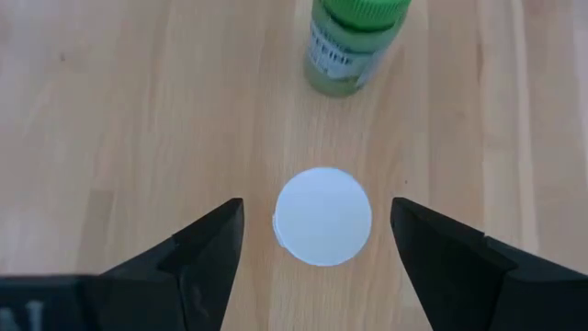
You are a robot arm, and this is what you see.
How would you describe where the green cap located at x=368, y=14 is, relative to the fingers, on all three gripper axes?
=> right 1.0 inches, up 2.9 inches, forward 2.4 inches
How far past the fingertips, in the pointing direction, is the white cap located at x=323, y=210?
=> 1.2 inches
